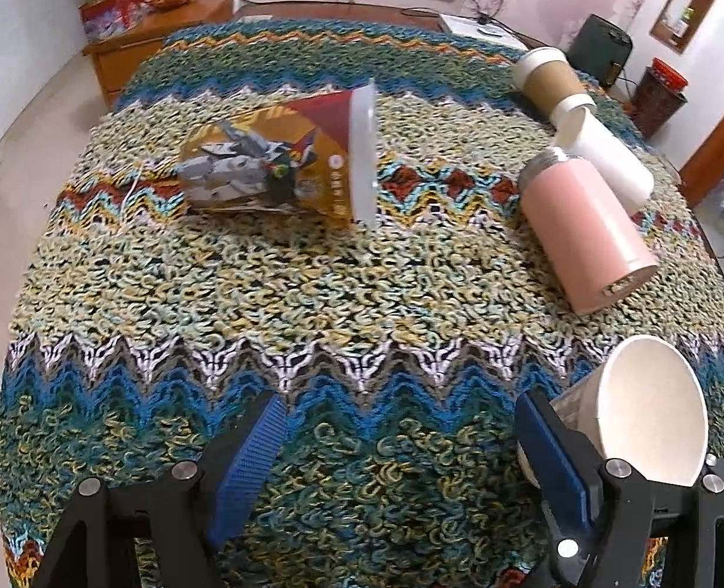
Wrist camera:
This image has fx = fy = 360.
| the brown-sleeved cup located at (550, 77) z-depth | 286 millimeters. |
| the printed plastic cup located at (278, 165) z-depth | 174 millimeters. |
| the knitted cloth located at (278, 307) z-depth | 197 millimeters. |
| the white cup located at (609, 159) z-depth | 219 millimeters. |
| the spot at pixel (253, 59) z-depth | 324 millimeters. |
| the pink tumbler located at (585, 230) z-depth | 182 millimeters. |
